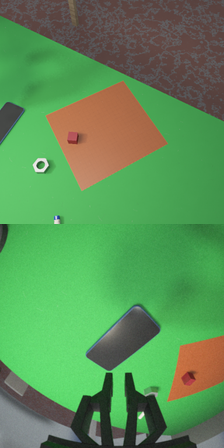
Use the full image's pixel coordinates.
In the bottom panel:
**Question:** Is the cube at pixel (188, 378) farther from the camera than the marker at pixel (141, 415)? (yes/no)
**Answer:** no

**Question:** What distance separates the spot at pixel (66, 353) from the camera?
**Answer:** around 9.7 in

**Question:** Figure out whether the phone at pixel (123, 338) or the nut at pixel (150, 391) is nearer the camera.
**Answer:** the phone

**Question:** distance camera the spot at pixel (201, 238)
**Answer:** around 4.3 in

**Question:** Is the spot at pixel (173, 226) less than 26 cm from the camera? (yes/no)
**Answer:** yes

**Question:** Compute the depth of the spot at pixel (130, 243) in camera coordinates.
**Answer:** around 5.4 in

